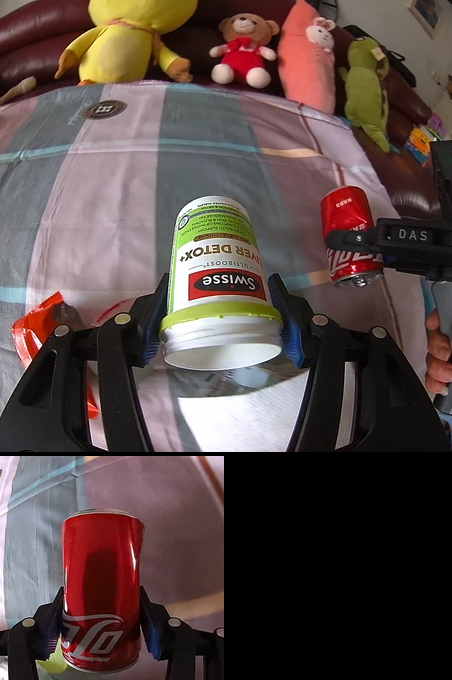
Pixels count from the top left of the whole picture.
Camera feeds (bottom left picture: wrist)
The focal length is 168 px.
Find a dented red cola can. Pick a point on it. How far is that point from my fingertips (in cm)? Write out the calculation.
Where the fingertips would meet: at (103, 595), depth ≈ 12.9 cm
Dented red cola can: at (103, 586), depth ≈ 8.1 cm
Forward = object depth - fingertip depth = 8.1 - 12.9 = -4.8 cm
Right of the fingertips ≈ 0.0 cm
Down from the fingertips ≈ -1.8 cm
Straight-line distance = sqrt(forward^2 + right^2 + down^2) = sqrt((-4.8)^2 + 0.0^2 + (-1.8)^2) = 5.1 cm
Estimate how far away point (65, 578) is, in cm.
8.9
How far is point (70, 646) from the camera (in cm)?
8.0
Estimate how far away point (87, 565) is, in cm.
8.4
